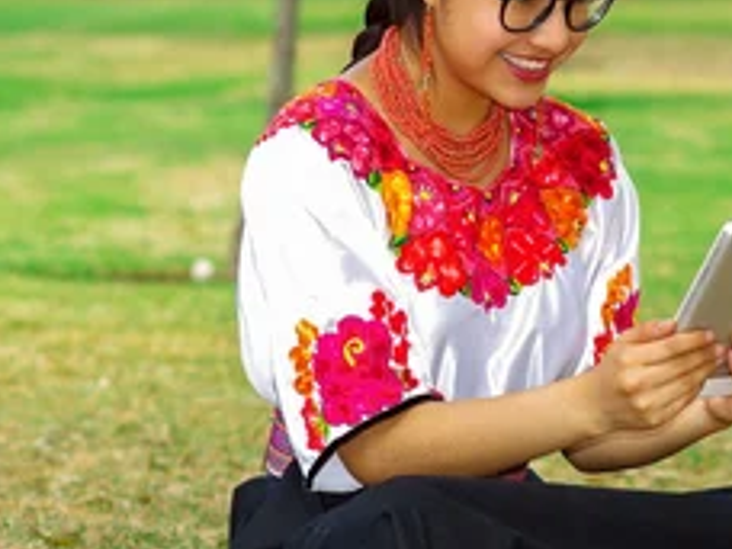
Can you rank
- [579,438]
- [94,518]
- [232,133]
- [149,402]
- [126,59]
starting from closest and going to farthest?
[579,438], [94,518], [149,402], [232,133], [126,59]

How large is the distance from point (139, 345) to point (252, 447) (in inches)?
71.1

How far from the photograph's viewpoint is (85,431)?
8733mm

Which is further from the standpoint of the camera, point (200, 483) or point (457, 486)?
point (200, 483)

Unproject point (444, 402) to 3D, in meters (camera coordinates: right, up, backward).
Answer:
(0.11, -0.18, -4.53)

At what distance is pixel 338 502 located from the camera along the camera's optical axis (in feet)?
15.4

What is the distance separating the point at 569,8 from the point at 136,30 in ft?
74.9

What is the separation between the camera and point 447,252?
15.3ft

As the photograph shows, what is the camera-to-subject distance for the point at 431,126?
4.72 metres

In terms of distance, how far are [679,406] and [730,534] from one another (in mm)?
310

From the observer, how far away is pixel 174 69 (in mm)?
22502

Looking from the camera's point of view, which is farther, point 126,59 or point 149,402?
point 126,59

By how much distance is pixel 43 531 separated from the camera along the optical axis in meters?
7.35

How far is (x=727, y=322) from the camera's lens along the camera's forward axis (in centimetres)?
446

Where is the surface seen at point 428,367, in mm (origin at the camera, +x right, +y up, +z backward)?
(88, -131, -4627)

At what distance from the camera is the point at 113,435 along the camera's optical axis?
8.70m

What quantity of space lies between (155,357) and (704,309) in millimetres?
5811

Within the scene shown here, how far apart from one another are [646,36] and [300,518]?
23927 mm

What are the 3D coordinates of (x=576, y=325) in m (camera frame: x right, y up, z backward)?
(0.31, -0.08, -4.81)

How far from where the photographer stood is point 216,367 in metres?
9.93

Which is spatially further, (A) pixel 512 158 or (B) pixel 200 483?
(B) pixel 200 483

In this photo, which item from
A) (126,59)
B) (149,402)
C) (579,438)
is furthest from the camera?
(126,59)

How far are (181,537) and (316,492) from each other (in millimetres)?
2657
